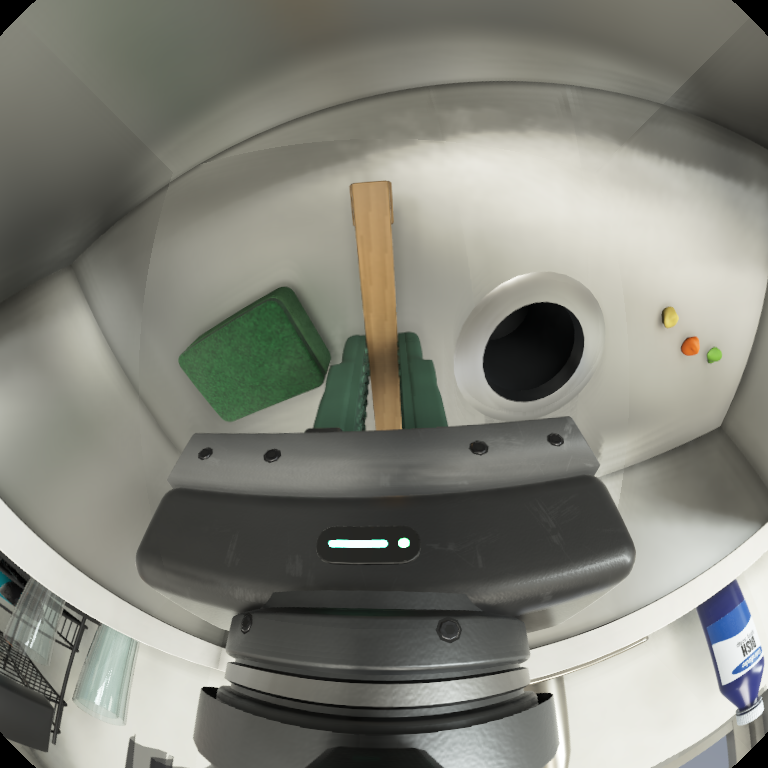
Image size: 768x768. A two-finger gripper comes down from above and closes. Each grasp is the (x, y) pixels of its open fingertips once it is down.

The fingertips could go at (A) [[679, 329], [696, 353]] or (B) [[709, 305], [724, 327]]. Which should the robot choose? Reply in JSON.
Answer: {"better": "A", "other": "misses"}

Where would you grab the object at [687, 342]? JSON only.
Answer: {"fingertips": [[671, 340], [701, 344]]}

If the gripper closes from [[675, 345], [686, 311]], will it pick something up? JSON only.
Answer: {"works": false, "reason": "misses"}

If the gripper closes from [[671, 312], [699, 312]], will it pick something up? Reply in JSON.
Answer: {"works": false, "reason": "finger_hits_object"}

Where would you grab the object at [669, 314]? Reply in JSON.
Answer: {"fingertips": [[652, 316], [678, 314]]}

